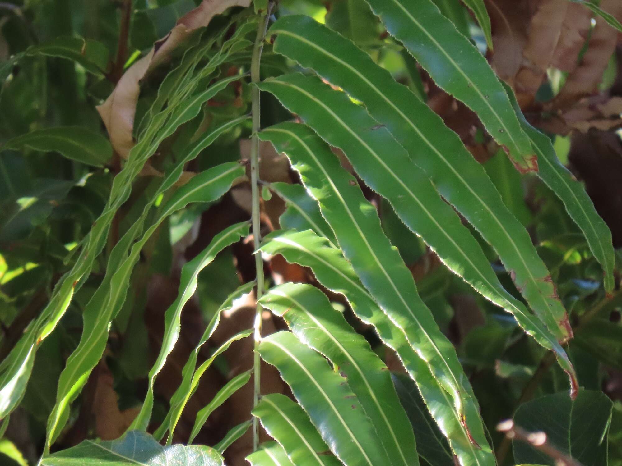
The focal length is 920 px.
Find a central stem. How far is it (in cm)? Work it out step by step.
Location: (257, 214)
Opposite edges: (253, 450), (269, 9)
Size in pixels = sqrt((269 - 253)**2 + (450 - 9)**2) = 441 px
Physical size ~ 28.6 cm
Depth = focal length * physical size / size in pixels = 920 * 28.6 / 441 = 59.7 cm
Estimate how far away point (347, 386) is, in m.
0.500
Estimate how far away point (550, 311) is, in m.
0.522
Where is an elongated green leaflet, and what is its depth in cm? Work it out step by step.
Location: (371, 254)
Opposite edges: (286, 123), (480, 421)
Size in pixels = sqrt((480 - 286)**2 + (421 - 123)**2) = 356 px
Physical size ~ 19.8 cm
Depth = focal length * physical size / size in pixels = 920 * 19.8 / 356 = 51.2 cm
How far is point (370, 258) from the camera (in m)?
0.507
